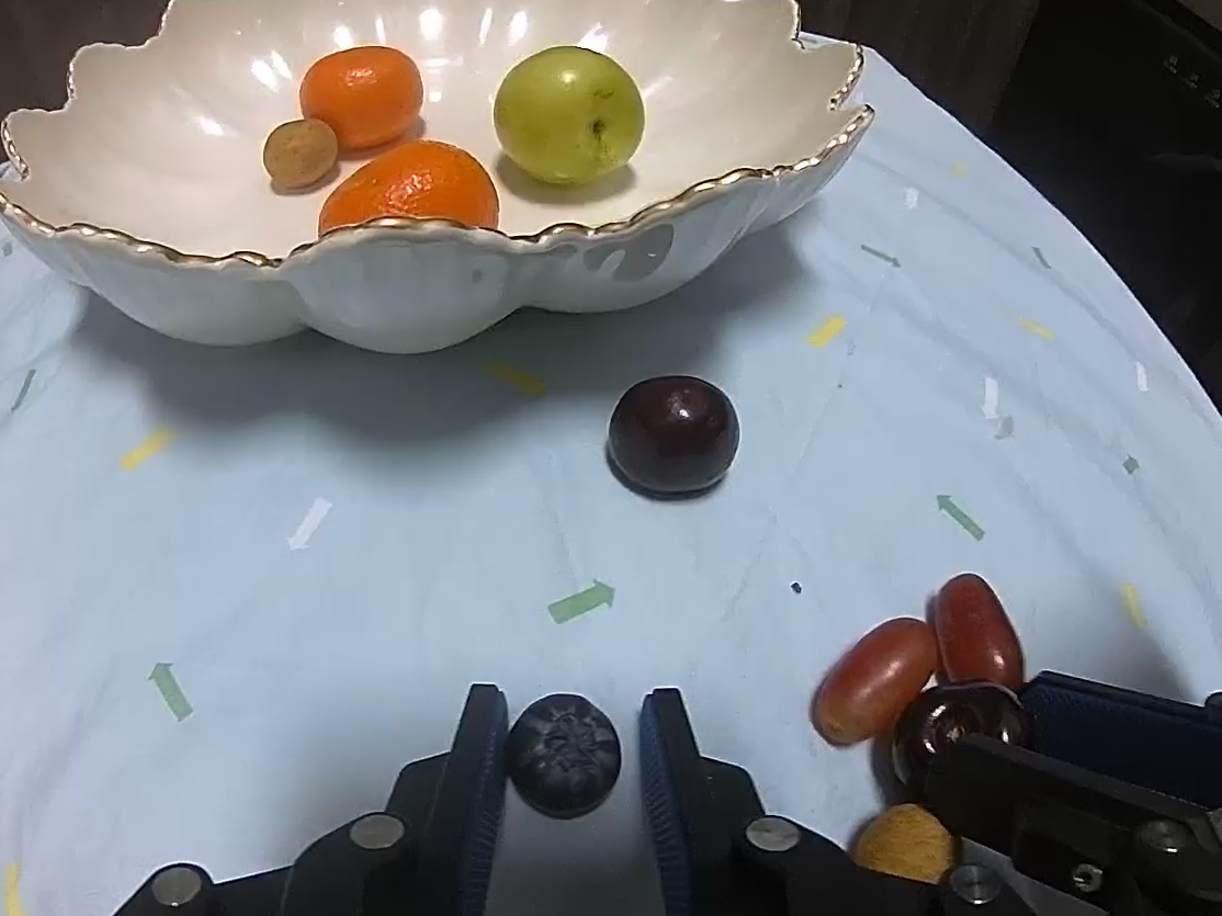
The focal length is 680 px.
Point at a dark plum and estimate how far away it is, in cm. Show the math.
Position in the image: (676, 428)
Endpoints: (608, 435), (738, 435)
Apparent size = 738 - 608 = 130 px
True size: about 2.9 cm
Depth = focal length * true size / apparent size = 680 * 2.9 / 130 = 15.2 cm
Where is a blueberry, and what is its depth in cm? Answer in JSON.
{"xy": [566, 759], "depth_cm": 11.1}
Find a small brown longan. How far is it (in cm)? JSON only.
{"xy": [304, 145], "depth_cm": 18.4}
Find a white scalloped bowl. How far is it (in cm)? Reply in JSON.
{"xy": [139, 184], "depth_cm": 17.9}
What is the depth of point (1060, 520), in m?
0.157
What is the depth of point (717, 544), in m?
0.149
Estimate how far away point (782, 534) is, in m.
0.151
